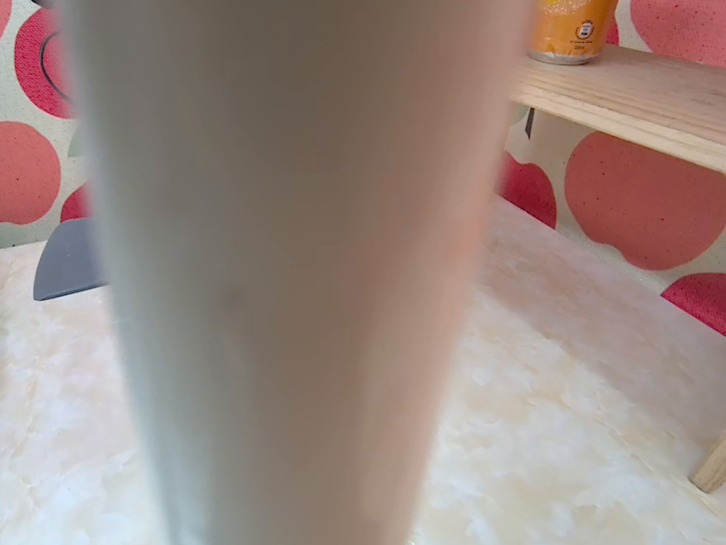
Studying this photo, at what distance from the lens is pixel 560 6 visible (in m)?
0.46

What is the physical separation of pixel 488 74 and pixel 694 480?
446 millimetres

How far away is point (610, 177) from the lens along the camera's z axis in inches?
26.23

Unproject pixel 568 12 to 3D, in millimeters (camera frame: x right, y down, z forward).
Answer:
(168, -205, 461)

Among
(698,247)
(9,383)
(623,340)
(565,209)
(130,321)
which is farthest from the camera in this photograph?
(565,209)

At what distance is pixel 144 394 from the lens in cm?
6.2

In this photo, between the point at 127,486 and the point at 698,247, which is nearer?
the point at 127,486

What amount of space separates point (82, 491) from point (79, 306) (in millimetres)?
213

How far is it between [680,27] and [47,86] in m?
0.70

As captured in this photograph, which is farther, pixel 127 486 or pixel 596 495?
pixel 596 495

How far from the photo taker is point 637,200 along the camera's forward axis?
643 mm

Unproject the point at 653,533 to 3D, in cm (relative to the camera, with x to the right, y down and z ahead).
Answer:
(19.2, 16.7, 37.0)

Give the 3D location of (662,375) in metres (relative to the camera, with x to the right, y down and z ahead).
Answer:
(0.266, 0.090, 0.503)

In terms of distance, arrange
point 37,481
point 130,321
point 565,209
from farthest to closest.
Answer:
point 565,209
point 37,481
point 130,321

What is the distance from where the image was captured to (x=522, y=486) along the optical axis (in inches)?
15.04

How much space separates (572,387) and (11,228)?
684mm

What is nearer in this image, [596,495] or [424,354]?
[424,354]

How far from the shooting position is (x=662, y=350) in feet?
1.75

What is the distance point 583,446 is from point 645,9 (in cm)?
45.4

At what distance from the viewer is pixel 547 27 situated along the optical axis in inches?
18.66

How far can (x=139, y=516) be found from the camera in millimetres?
310

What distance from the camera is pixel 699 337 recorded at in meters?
0.56

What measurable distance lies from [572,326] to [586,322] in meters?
0.02
